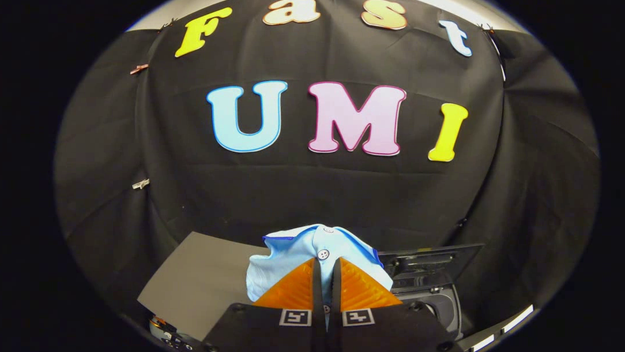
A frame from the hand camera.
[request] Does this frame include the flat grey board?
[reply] yes
